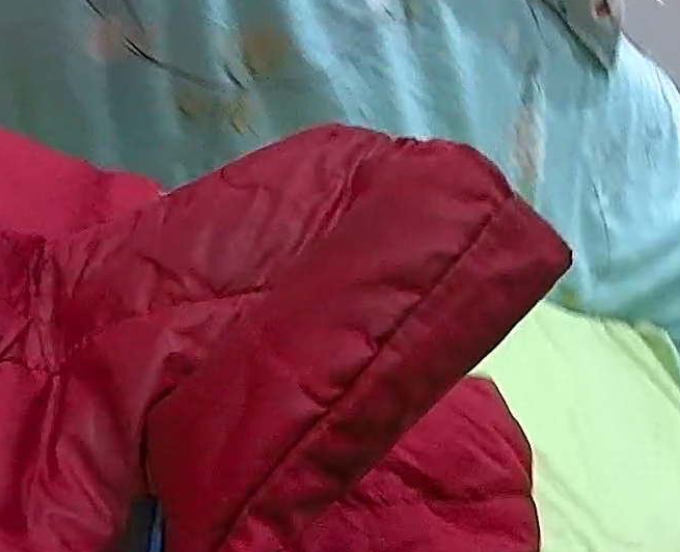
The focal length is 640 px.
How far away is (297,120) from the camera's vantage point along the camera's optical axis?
0.448m

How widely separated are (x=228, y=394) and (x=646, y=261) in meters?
0.777

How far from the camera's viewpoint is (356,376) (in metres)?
0.096

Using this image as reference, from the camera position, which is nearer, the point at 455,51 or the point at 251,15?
the point at 251,15

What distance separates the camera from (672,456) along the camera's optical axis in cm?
57.5

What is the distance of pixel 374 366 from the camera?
0.314ft

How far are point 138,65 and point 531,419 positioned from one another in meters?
0.378

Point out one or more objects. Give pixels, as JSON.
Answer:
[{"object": "sleeve", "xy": [314, 293]}]

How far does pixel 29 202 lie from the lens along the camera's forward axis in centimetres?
27.6

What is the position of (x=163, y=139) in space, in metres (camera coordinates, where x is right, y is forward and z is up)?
(-0.115, 0.411, 0.093)

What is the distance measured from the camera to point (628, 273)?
2.484ft

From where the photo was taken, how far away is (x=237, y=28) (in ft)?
1.277

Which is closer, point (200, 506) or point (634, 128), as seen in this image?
point (200, 506)

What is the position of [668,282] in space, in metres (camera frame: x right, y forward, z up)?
(0.440, 0.774, 0.003)

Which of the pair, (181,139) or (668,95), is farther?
(668,95)

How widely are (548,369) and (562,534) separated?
0.658 ft

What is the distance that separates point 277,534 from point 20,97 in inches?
13.44

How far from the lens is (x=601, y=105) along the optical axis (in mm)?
655
